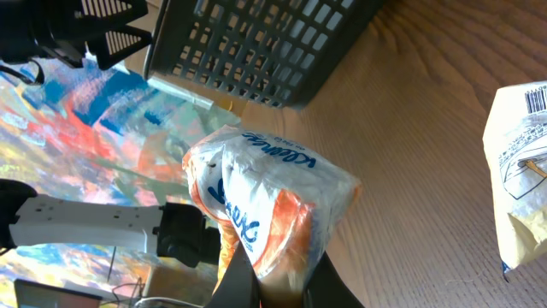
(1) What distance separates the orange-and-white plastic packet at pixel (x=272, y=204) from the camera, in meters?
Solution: around 0.069 meters
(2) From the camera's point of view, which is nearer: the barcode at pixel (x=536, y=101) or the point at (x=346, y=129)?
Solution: the barcode at pixel (x=536, y=101)
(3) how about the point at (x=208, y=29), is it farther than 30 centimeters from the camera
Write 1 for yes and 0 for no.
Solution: 1
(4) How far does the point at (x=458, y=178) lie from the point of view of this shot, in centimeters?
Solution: around 22.0 centimeters
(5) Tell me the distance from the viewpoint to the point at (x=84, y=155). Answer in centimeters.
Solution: around 104.8 centimeters
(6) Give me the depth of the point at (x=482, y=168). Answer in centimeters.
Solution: around 20.7 centimeters
